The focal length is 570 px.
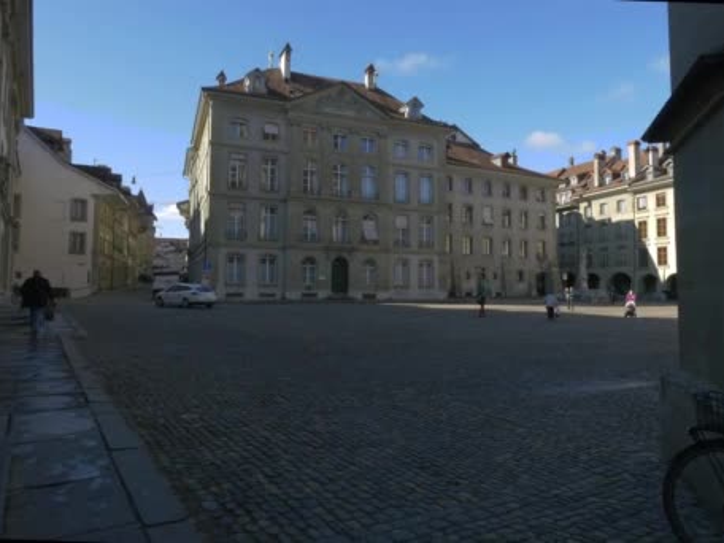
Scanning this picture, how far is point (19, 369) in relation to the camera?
9045 mm

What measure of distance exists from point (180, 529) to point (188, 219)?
69.9m

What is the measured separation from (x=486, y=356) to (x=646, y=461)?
683cm

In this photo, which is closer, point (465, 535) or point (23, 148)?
point (465, 535)

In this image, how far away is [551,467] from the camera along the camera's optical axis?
4.52 m

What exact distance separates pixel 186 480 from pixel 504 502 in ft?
7.46

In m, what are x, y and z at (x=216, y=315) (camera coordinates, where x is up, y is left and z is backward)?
(-1.93, 6.44, -25.46)

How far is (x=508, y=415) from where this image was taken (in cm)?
631

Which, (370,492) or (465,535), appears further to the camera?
(370,492)

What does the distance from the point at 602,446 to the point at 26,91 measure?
34.1m

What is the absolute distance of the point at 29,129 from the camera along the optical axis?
45595 mm

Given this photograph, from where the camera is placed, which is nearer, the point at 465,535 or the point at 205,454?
the point at 465,535

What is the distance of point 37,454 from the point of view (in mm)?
4639

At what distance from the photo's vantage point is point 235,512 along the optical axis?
366cm

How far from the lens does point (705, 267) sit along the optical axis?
13.1 ft

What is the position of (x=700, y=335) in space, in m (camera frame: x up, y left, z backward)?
(-0.46, -2.44, -4.10)

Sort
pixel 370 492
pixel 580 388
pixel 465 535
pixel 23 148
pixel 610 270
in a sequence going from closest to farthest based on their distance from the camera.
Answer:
1. pixel 465 535
2. pixel 370 492
3. pixel 580 388
4. pixel 23 148
5. pixel 610 270

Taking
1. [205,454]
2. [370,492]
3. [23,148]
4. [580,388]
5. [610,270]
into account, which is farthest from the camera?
[610,270]

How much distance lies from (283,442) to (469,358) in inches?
261

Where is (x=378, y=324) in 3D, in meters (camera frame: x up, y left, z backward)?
(-1.87, -0.59, -20.17)

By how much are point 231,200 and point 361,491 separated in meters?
43.1

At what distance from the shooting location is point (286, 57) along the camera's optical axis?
5174 centimetres

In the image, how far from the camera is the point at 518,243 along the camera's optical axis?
6305cm
